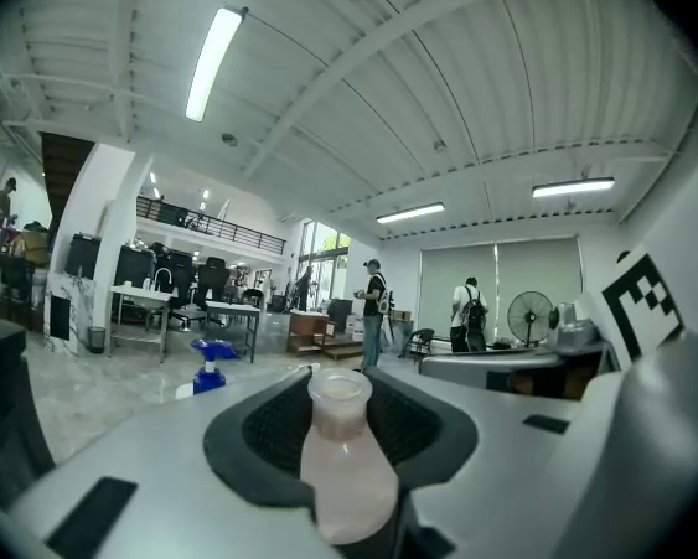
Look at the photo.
the spot at (371, 314) z distance from camera: 2.75 m
lens-to-spot at (304, 351) distance: 3.33 m
the spot at (470, 148) distance from viewpoint: 1.74 m
the spot at (329, 206) observed depth: 3.70 m
the spot at (344, 151) camera range: 2.16 m
the spot at (278, 197) camera depth: 3.11 m
measured distance the spot at (371, 314) to the spot at (470, 148): 2.56 m
